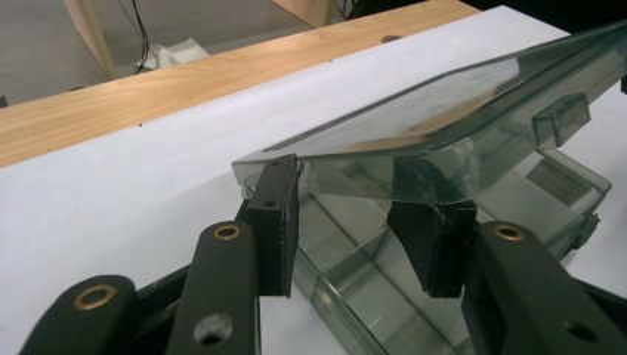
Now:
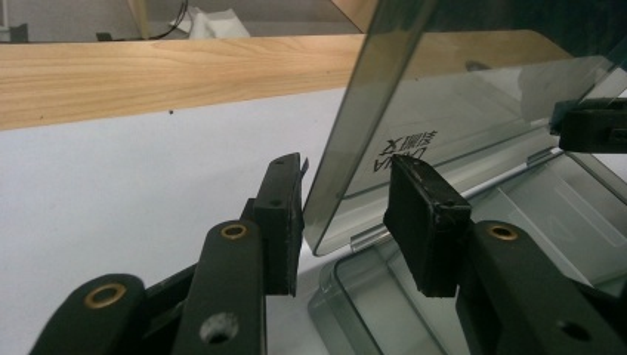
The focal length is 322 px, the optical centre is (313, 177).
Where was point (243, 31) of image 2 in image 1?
[204, 55]
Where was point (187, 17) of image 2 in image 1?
[150, 55]
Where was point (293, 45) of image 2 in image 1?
[231, 57]
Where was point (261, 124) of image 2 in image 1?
[208, 120]
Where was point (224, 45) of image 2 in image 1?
[174, 70]
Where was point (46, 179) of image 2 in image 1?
[63, 184]
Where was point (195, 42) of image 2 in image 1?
[152, 72]
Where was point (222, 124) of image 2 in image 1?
[179, 126]
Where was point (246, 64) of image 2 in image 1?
[194, 80]
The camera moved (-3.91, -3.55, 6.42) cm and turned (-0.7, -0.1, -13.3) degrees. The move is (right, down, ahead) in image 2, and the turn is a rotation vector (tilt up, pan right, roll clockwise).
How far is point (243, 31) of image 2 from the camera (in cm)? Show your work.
Same point in image 1: (204, 55)
Lens distortion: small
Corrected for the turn = (204, 55) rotated by (0.7, 0.1, 13.3) degrees = (236, 29)
Shift in x = 236 − 243 = -7 px, too small to triangulate
Depth ≈ 144.5 cm
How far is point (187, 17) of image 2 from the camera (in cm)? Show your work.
Same point in image 1: (150, 55)
Lens distortion: small
Corrected for the turn = (150, 55) rotated by (0.7, 0.1, 13.3) degrees = (183, 16)
Shift in x = 183 − 187 = -4 px, too small to triangulate
Depth ≈ 140.1 cm
